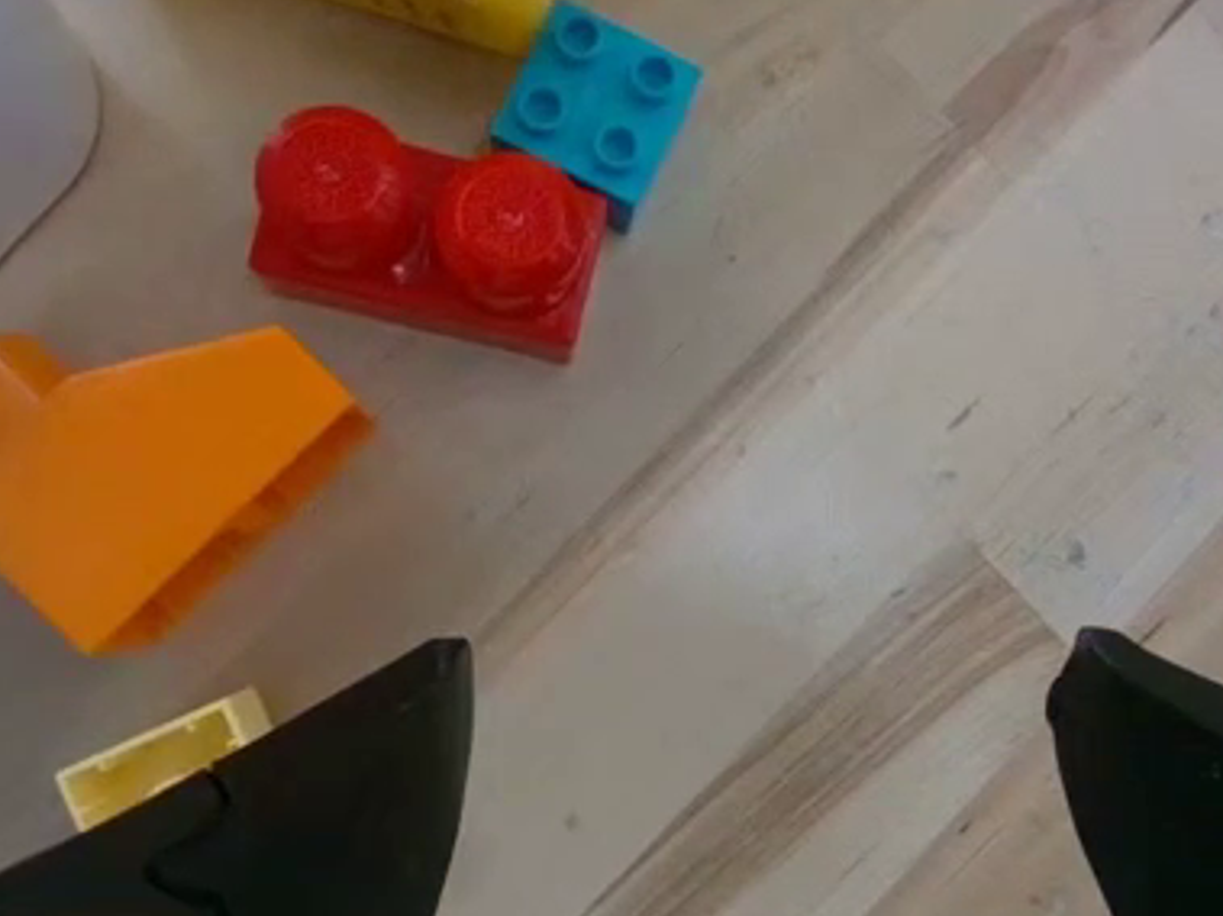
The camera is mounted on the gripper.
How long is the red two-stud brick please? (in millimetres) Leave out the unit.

59

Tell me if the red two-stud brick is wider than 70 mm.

No

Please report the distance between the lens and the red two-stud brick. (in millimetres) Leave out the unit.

188

